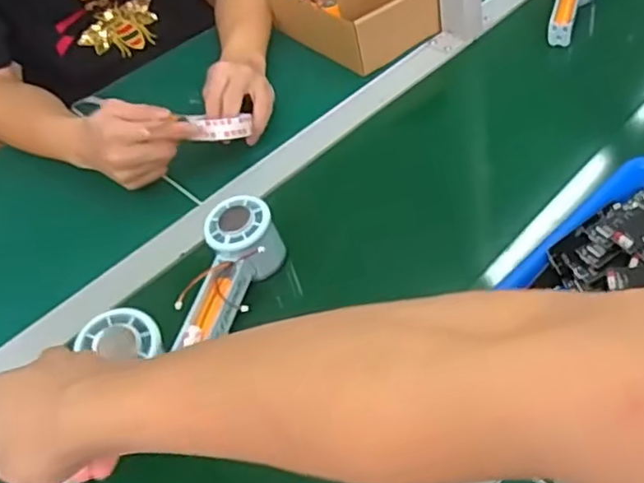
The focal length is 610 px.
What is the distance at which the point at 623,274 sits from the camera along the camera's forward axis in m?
0.452

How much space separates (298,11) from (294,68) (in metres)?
0.088

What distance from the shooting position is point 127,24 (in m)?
0.950

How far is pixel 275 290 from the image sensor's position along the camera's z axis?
60.0cm

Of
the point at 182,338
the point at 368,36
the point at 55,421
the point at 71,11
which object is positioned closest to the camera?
the point at 55,421

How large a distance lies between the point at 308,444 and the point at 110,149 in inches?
17.54

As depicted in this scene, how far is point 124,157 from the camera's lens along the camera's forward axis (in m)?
0.617

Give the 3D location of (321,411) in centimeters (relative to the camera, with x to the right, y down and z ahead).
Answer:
(0.1, 6.5, 24.1)

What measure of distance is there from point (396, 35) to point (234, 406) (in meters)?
0.564

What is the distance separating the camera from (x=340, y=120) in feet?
2.319

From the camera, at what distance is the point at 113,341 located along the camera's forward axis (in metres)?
0.477

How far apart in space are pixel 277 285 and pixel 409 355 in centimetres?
38.4

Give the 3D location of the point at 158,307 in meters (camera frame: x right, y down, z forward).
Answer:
(-0.143, 0.058, 0.581)

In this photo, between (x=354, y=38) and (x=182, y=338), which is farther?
(x=354, y=38)

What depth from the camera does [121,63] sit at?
0.955 metres

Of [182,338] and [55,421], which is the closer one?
[55,421]

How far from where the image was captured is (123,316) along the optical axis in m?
0.483

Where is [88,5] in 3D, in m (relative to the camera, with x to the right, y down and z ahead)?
(-0.328, -0.340, 0.907)

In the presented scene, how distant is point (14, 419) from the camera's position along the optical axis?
35.4 centimetres

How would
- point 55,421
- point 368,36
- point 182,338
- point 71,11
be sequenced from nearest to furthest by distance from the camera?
point 55,421 → point 182,338 → point 368,36 → point 71,11

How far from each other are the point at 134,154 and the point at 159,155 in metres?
0.025

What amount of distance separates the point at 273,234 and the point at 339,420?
0.334 meters

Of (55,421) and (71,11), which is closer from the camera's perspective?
(55,421)
